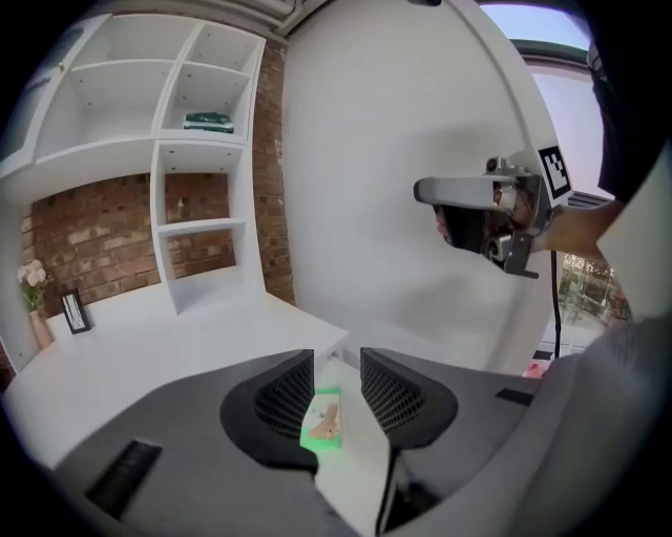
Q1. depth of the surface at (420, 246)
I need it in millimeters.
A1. 465 mm

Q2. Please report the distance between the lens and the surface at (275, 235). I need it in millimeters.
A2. 856 mm

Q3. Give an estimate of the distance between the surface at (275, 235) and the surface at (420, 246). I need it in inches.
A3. 29.0 in

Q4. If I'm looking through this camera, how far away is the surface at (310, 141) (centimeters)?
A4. 65.3 cm

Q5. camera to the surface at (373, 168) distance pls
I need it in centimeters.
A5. 50.2 cm

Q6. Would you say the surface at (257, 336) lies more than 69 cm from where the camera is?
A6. No

